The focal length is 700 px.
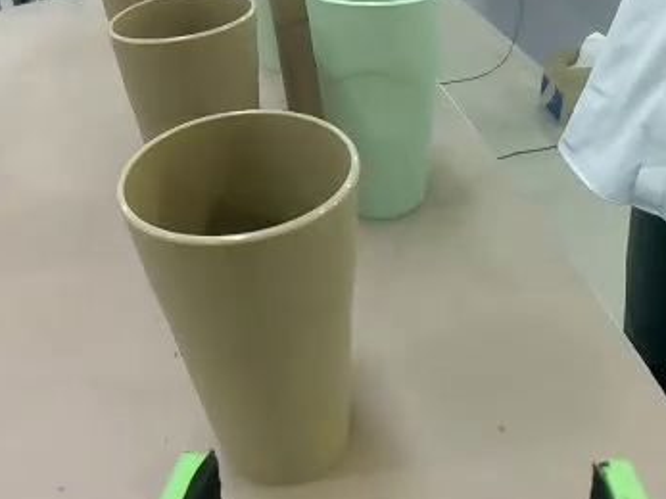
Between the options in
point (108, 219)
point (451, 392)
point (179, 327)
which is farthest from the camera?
point (108, 219)

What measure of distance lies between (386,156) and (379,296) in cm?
9.5

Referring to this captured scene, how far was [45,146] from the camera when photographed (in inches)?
23.73

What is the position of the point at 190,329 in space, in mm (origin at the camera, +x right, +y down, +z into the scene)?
(-53, 30, 253)

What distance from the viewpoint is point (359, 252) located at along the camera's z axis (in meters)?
0.456

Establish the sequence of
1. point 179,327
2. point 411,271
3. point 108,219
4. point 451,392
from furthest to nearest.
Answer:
1. point 108,219
2. point 411,271
3. point 451,392
4. point 179,327

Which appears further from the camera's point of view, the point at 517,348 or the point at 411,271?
the point at 411,271

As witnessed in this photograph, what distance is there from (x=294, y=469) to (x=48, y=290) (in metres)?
0.233

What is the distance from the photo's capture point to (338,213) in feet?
0.757

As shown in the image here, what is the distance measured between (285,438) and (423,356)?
0.117 meters

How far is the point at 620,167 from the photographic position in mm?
627

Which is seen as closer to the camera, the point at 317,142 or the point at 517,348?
the point at 317,142

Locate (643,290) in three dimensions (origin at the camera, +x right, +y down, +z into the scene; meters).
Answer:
(0.389, 0.051, 0.801)

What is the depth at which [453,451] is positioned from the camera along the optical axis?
1.079 feet

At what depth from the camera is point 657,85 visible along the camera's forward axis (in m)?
0.579

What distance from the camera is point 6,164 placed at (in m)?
0.584

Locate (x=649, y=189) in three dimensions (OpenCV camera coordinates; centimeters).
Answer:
(30.3, -5.9, 61.0)

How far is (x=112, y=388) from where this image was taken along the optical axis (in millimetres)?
374

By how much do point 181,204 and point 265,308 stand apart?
7.2 centimetres

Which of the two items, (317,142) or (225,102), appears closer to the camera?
(317,142)

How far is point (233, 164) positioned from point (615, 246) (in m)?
1.704

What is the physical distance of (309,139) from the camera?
276mm

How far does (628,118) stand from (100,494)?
21.99 inches
